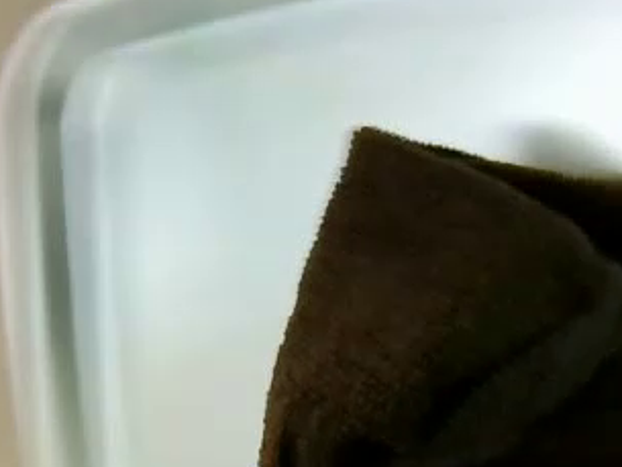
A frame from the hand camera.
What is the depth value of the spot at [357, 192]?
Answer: Close to 0.134 m.
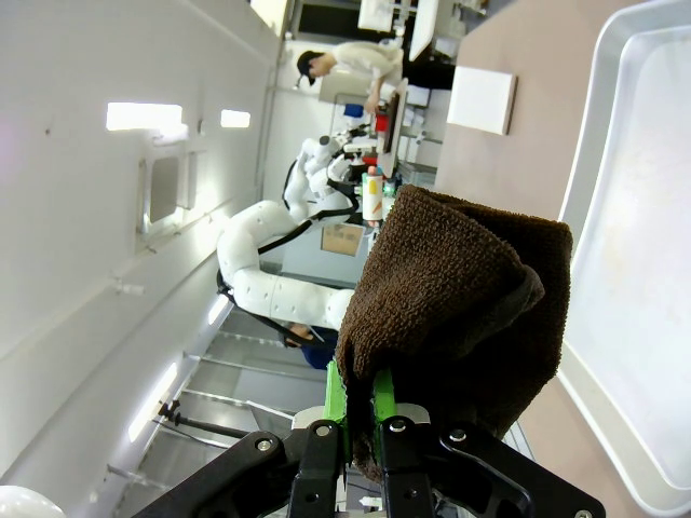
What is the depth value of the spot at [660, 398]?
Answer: Close to 0.214 m.
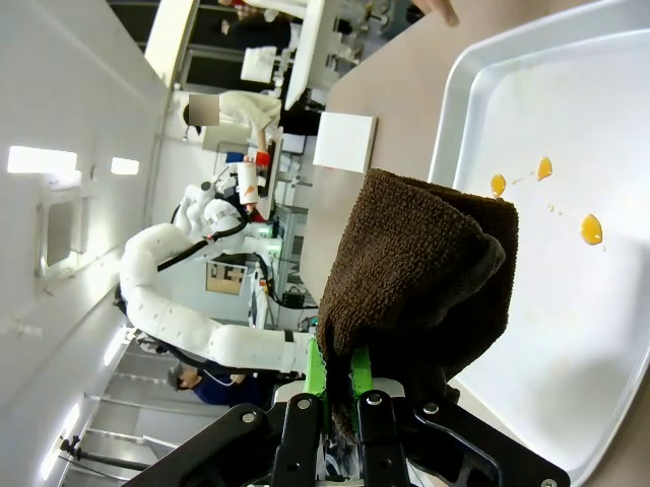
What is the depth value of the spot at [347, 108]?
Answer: Close to 0.867 m.
